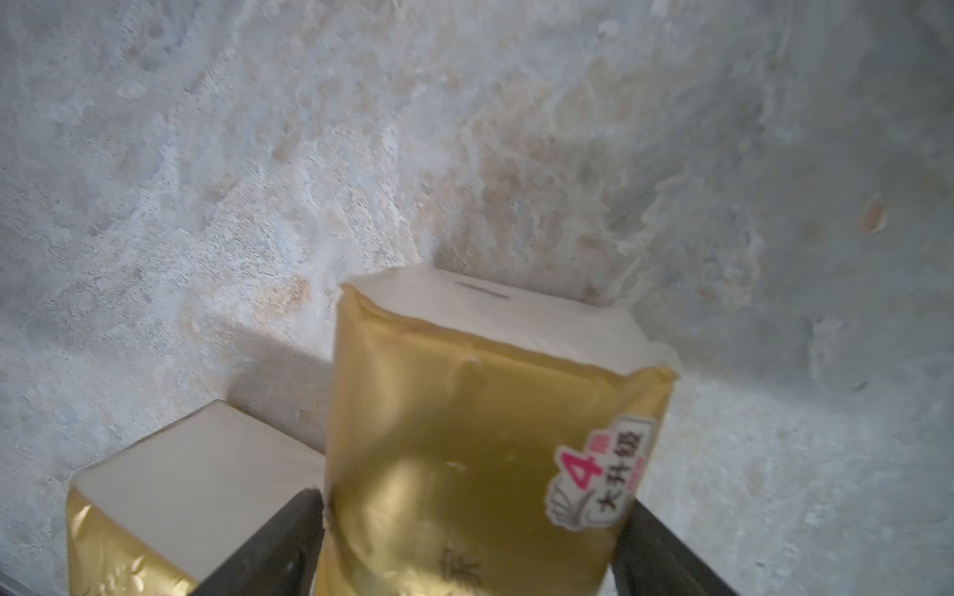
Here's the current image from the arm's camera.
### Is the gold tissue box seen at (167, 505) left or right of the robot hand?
left

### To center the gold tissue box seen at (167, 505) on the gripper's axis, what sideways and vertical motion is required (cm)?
12 to the left and 3 down

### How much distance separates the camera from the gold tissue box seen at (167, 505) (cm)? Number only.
13

